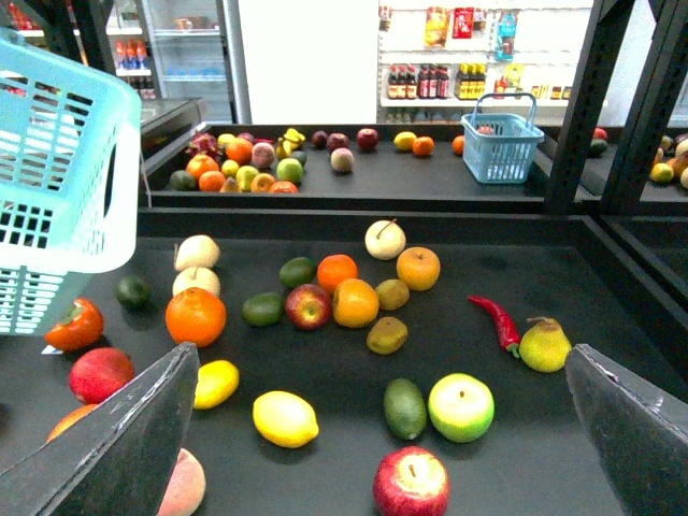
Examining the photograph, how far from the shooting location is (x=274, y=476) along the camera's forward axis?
52.6cm

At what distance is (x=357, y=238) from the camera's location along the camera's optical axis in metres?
1.034

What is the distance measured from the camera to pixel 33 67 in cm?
45.0

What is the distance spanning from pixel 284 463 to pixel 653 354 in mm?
607

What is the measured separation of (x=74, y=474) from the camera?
62mm

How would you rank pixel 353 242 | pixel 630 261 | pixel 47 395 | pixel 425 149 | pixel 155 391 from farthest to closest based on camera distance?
pixel 425 149 → pixel 353 242 → pixel 630 261 → pixel 47 395 → pixel 155 391

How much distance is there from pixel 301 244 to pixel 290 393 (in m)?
0.465

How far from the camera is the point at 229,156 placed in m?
1.534

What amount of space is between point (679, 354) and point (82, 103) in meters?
0.904

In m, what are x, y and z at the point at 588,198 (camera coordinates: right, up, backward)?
(0.611, 0.162, -1.062)

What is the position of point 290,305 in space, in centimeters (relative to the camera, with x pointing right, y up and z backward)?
(-9.3, -7.4, -74.9)

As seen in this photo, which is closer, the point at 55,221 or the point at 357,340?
the point at 55,221

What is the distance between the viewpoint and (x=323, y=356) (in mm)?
705

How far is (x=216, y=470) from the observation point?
1.759 ft

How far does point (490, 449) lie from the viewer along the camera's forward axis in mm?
546

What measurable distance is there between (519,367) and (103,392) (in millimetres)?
610

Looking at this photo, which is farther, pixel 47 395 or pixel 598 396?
pixel 47 395

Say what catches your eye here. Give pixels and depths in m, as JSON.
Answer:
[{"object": "green apple", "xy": [459, 406], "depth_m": 0.542}, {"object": "red chili", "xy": [504, 324], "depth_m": 0.731}, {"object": "lemon", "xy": [285, 418], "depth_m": 0.543}, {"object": "shelf", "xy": [602, 321], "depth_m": 0.762}, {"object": "smaller yellow oval fruit", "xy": [215, 384], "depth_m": 0.603}, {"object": "avocado", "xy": [404, 406], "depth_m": 0.560}]
